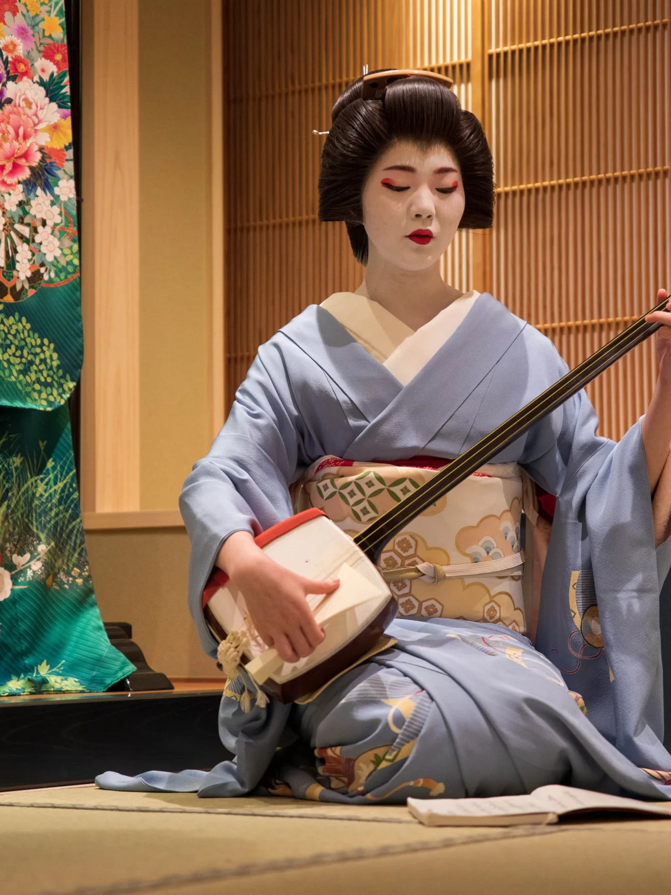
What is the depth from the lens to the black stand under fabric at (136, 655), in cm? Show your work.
Edge pixels: (108, 688), (173, 688)
True span across the line of sight ≈ 16.9 cm
Span in pixels = 173 - 108 = 65 px
Focal length ≈ 1240 px
Distance from the camera = focal length × true span / span in pixels = 1240 × 16.9 / 65 = 322.4 cm
